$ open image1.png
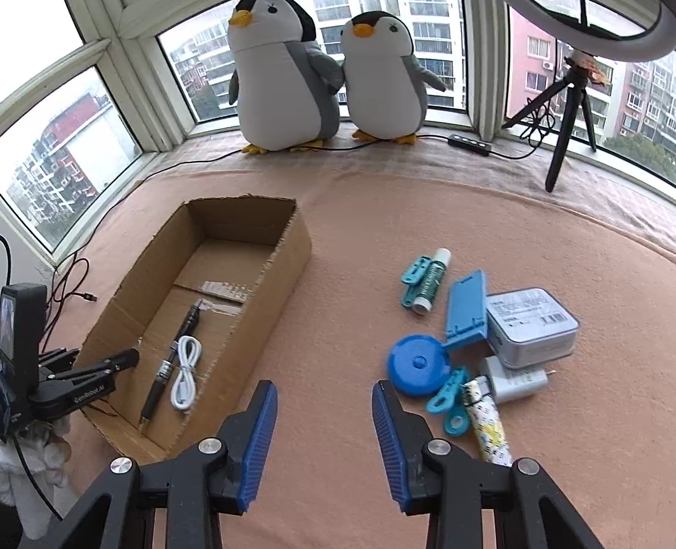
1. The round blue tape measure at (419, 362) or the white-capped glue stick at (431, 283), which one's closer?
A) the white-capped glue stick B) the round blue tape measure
B)
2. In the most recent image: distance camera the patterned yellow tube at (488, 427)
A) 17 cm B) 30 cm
A)
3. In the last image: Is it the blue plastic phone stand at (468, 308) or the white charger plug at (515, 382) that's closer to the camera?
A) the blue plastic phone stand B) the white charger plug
B)
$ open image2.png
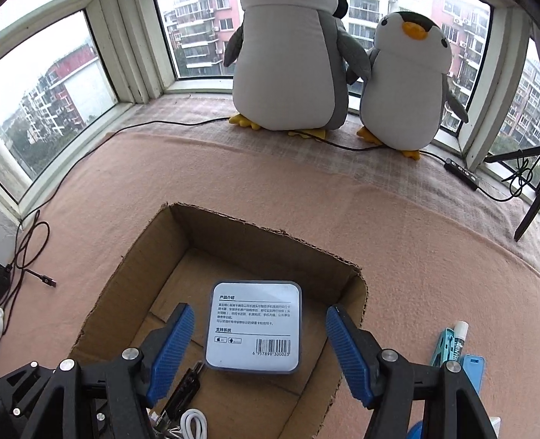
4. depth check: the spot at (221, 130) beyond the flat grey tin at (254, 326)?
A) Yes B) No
A)
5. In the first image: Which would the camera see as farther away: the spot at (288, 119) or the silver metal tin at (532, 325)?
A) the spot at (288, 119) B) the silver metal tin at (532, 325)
A)
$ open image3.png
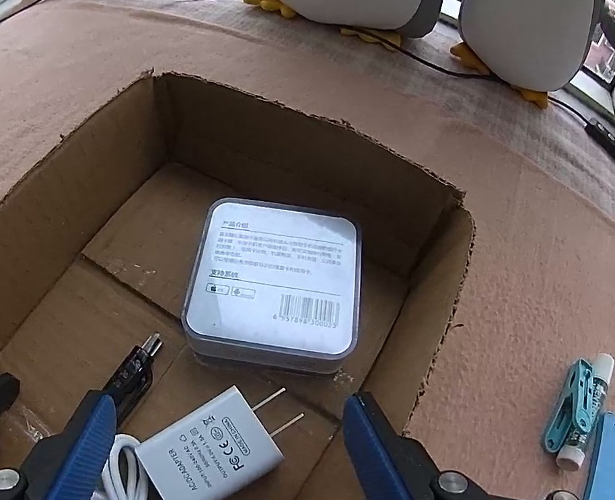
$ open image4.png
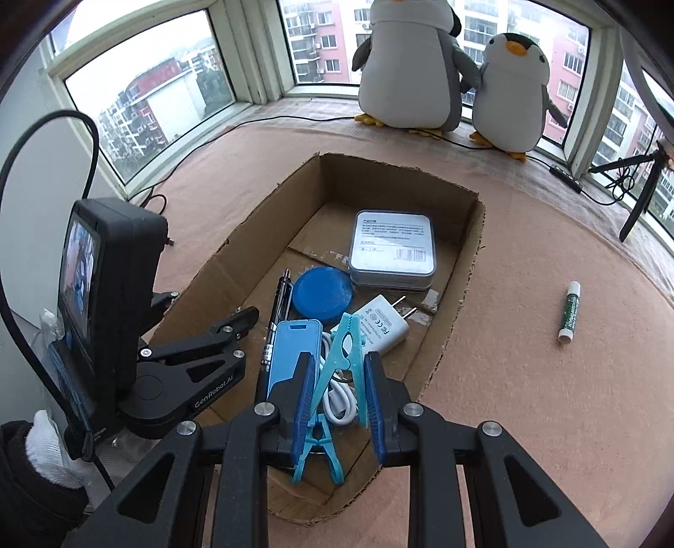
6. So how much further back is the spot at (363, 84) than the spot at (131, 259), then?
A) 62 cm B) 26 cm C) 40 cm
B)
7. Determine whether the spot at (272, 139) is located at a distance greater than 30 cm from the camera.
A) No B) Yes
B)
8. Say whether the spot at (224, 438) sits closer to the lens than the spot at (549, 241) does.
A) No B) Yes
B)
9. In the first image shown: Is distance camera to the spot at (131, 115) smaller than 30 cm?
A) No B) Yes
A)
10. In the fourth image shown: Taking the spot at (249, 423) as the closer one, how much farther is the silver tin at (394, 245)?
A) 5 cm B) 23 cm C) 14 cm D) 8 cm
C)
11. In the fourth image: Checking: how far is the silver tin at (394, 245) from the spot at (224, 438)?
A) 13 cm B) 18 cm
B)
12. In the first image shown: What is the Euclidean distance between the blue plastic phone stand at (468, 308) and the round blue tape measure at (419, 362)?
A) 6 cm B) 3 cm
A)
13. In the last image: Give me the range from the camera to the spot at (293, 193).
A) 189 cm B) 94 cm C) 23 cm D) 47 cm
C)
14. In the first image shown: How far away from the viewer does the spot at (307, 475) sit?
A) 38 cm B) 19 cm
B)
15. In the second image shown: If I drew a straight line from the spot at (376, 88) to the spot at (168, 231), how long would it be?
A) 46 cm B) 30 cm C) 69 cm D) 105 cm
B)
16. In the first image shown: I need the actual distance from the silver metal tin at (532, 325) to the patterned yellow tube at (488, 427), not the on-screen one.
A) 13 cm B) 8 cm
B)
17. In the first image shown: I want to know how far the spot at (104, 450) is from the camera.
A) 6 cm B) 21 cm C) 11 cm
B)
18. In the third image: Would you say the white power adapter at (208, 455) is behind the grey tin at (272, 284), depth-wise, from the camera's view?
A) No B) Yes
A)
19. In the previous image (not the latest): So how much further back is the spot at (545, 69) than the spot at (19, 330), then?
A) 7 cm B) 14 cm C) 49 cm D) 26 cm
B)
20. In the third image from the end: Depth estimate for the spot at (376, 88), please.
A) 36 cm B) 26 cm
B)
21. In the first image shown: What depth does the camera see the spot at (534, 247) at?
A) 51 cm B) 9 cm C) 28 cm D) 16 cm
C)
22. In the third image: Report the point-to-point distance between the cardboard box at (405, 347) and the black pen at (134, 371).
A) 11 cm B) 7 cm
A)
